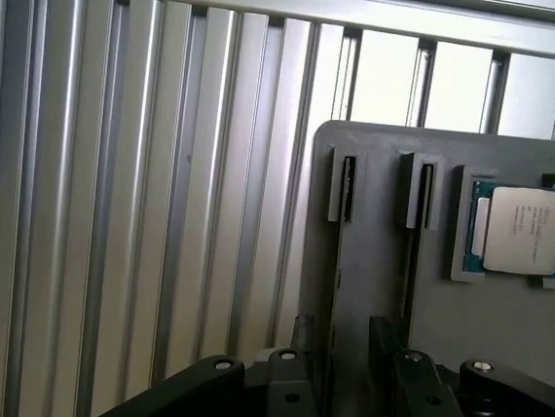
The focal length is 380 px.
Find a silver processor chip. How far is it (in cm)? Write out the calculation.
Location: (527, 217)
Opposite edges: (519, 273), (530, 189)
Size in pixels = √((530 − 519)² + (273 − 189)²) = 85 px
Physical size ≈ 4.2 cm
Depth = focal length × physical size ÷ size in pixels = 380 × 4.2 ÷ 85 = 18.8 cm
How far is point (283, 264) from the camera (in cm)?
20.8
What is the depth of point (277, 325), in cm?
21.0
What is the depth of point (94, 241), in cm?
20.8
